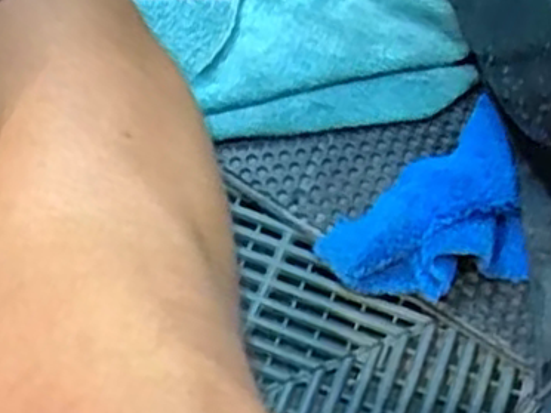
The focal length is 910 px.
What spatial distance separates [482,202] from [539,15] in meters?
0.113

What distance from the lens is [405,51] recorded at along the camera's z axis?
60.3cm

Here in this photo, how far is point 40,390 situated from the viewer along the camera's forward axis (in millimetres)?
148

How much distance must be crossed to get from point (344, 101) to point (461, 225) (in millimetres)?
124

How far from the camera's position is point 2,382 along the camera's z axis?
15.6 cm

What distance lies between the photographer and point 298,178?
1.944ft

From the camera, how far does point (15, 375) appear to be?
0.507ft

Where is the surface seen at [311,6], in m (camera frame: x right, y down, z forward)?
(0.025, -0.135, 0.615)

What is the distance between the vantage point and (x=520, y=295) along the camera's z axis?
54.5 centimetres

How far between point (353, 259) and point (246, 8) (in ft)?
0.674

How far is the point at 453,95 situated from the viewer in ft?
1.982

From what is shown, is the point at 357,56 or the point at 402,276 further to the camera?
the point at 357,56

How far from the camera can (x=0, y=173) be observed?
197 mm

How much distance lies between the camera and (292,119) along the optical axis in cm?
60.2

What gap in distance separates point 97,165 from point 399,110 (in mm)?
422

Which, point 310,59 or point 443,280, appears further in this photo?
point 310,59

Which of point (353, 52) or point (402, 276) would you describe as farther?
point (353, 52)

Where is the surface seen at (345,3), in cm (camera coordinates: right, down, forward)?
(4.8, -13.9, 62.4)

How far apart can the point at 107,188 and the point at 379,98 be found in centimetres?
42.0

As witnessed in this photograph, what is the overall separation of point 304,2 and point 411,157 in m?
0.129

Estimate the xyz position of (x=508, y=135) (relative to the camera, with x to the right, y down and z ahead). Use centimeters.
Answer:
(14.9, -4.5, 57.8)
